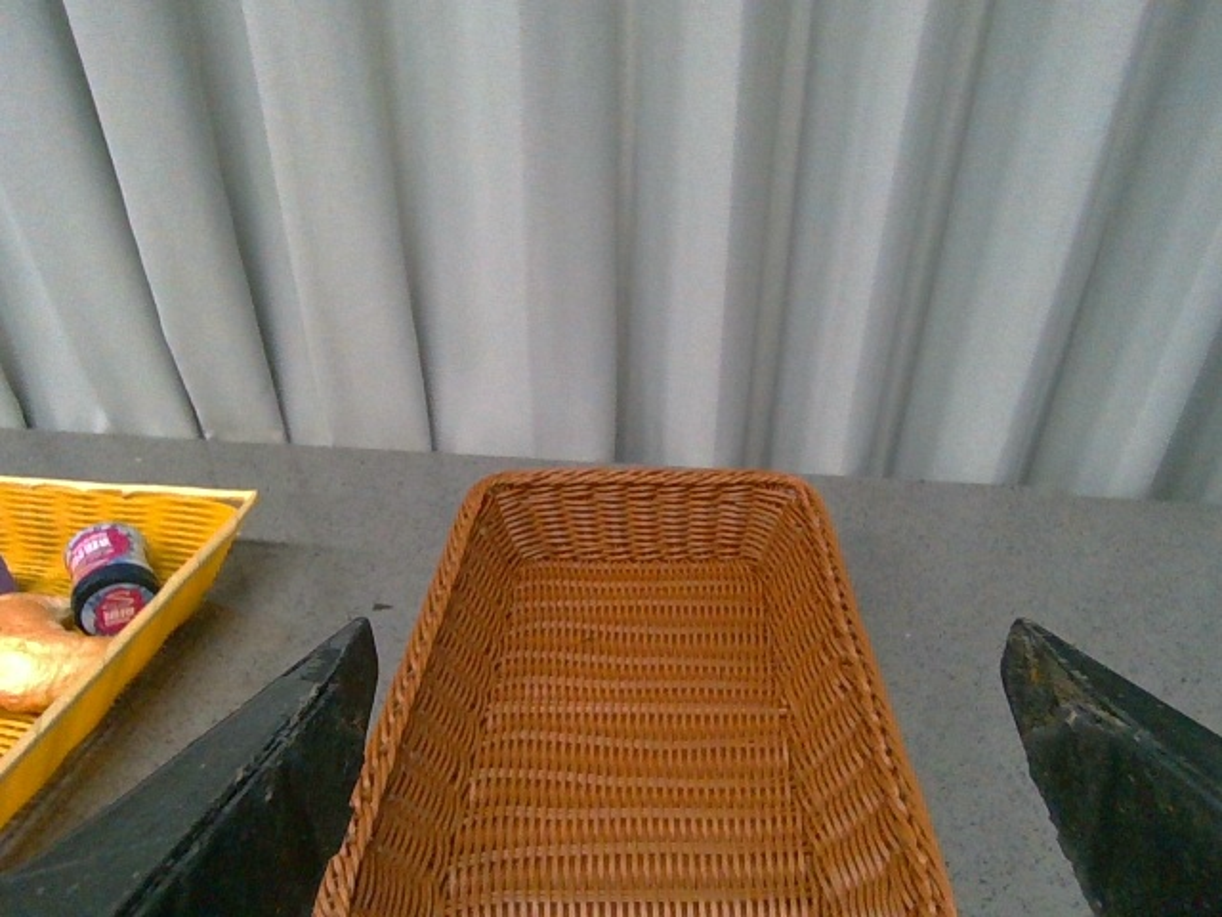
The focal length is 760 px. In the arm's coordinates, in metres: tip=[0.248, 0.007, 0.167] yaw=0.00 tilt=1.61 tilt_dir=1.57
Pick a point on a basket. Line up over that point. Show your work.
Basket: pixel (638, 721)
Going straight down, the gripper lands: below the picture
Gap right in the picture ≈ -0.001 m
Gap up in the picture ≈ 0.236 m
Picture right, in the arm's axes = (cos(yaw), sin(yaw)) = (cos(0.00), sin(0.00)) = (1.000, 0.000)
Picture up, in the arm's axes = (-sin(yaw), cos(yaw)) = (0.000, 1.000)
Move = gap right · picture right + gap up · picture up = -0.001 · (1.000, 0.000) + 0.236 · (0.000, 1.000) = (-0.001, 0.236) m
New position = tip + move = (0.248, 0.007) + (-0.001, 0.236) = (0.247, 0.243) m
Length of the move = √((-0.001)² + 0.236²) = 0.236 m
Lined up to begin with (within 0.02 m)? 0.236 ≥ 0.02, so no
